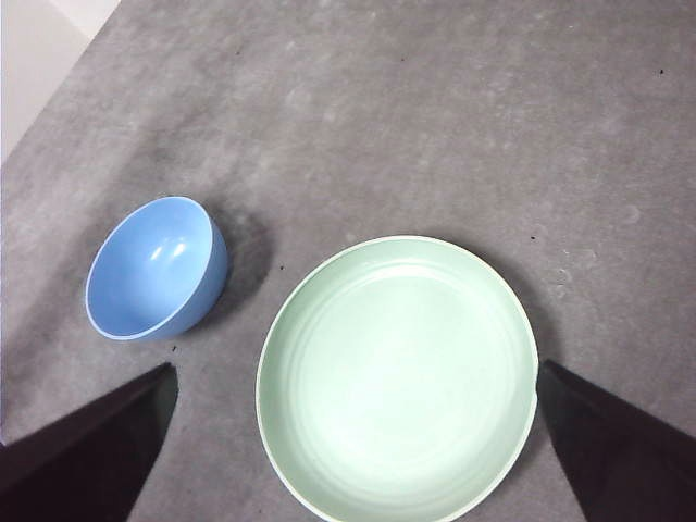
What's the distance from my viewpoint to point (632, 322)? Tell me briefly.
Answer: It's about 30.8 cm away.
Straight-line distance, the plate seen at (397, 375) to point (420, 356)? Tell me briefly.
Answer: It comes to 2.1 cm.
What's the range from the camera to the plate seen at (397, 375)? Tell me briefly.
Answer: 34.6 cm from the camera.
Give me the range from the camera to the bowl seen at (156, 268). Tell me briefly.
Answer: 48.1 cm from the camera.
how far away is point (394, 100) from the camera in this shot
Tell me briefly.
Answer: Maybe 47.0 cm.
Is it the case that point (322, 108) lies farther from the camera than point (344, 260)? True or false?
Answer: True
